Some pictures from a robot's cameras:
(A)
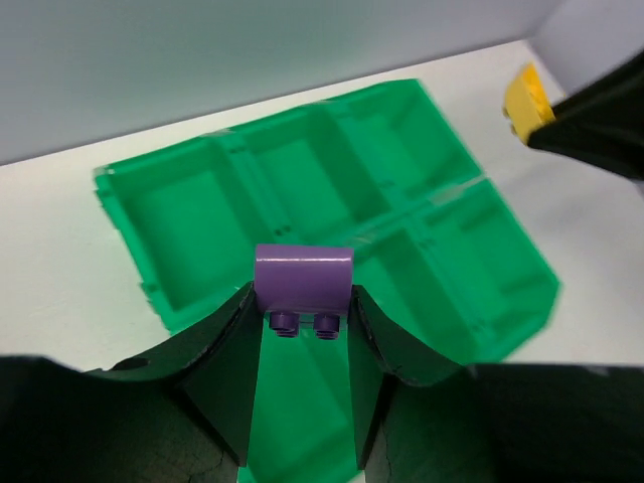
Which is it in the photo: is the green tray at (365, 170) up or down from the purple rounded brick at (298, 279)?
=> up
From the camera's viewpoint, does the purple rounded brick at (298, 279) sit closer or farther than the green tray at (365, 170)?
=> closer
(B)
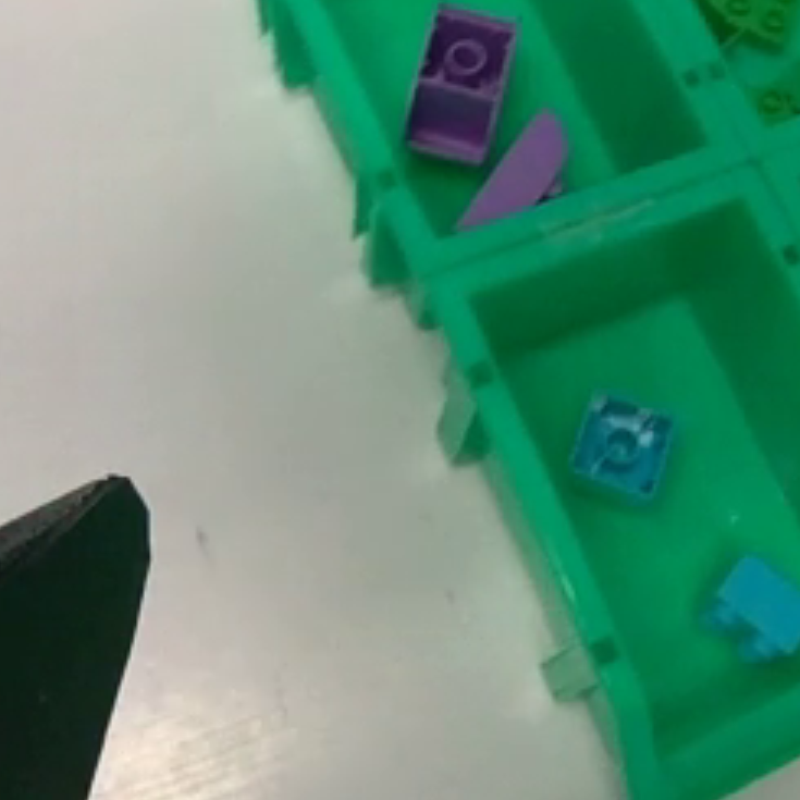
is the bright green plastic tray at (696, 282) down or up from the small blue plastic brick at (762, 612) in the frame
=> up
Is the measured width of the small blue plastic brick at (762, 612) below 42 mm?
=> yes
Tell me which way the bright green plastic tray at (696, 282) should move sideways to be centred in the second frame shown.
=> left
